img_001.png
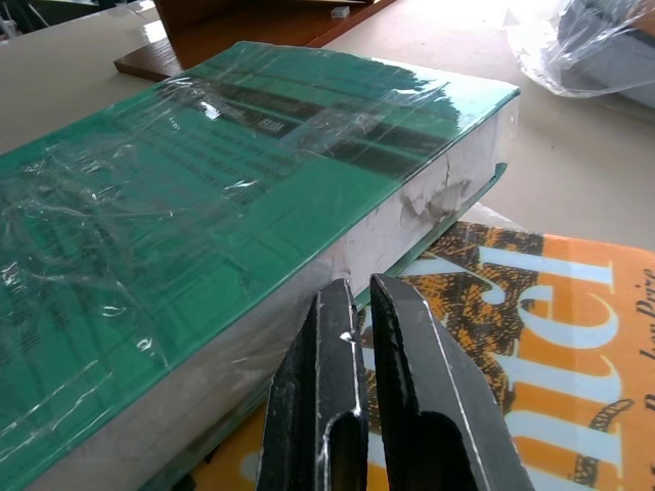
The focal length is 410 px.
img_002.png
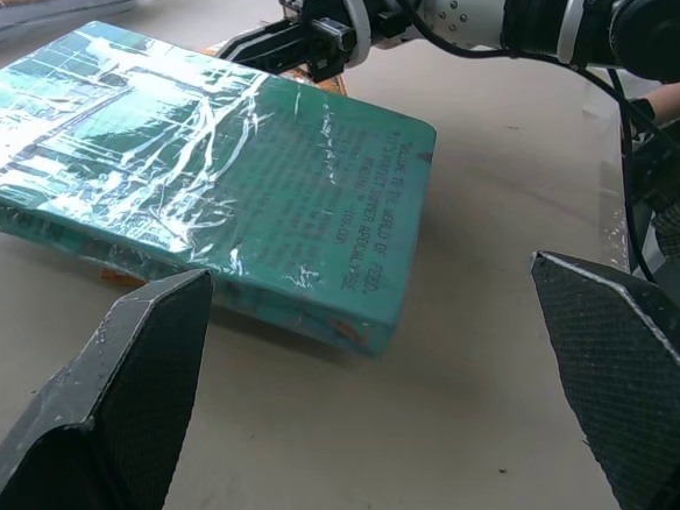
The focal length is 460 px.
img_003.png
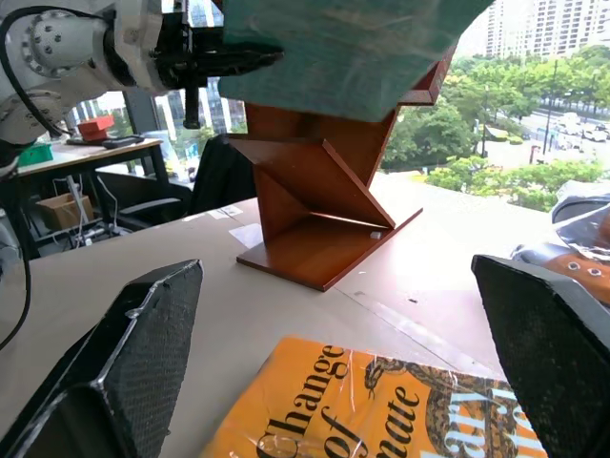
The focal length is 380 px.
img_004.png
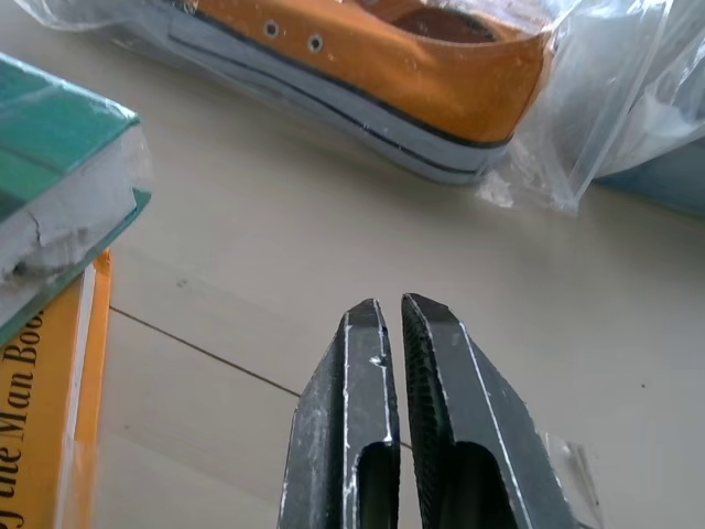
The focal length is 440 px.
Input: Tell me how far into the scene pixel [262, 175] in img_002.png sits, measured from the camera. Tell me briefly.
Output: 0.235 m, roughly.
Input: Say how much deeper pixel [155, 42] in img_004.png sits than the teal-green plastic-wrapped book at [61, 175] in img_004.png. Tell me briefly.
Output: Roughly 0.105 m farther from the camera.
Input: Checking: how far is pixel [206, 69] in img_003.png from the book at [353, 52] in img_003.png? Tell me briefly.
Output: 0.122 m or so.
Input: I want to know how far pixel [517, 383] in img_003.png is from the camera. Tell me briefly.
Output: 0.081 m, roughly.
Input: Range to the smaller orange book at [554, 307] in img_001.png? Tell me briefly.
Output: Around 0.110 m.
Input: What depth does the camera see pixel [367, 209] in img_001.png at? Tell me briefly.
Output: Looks like 0.100 m.
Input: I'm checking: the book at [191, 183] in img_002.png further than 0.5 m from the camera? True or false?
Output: false
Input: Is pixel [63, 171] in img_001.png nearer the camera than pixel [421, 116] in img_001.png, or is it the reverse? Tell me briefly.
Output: Pixel [421, 116] in img_001.png is closer.
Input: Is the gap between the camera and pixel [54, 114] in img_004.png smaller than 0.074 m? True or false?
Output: false
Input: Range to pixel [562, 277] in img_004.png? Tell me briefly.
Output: That's 0.207 m.
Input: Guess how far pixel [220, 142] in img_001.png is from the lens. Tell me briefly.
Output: Around 0.146 m.
